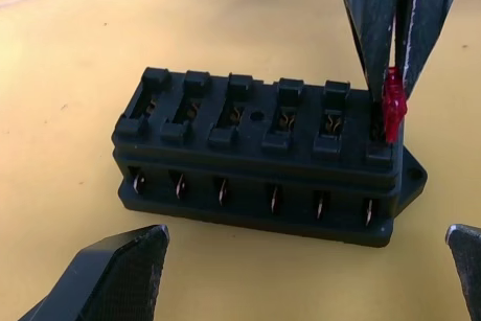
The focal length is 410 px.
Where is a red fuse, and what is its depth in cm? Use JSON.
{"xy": [391, 115], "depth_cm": 10.7}
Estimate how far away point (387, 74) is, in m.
0.112
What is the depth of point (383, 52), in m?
0.107
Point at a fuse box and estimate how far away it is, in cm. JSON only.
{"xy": [264, 155], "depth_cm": 11.8}
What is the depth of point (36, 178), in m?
0.147
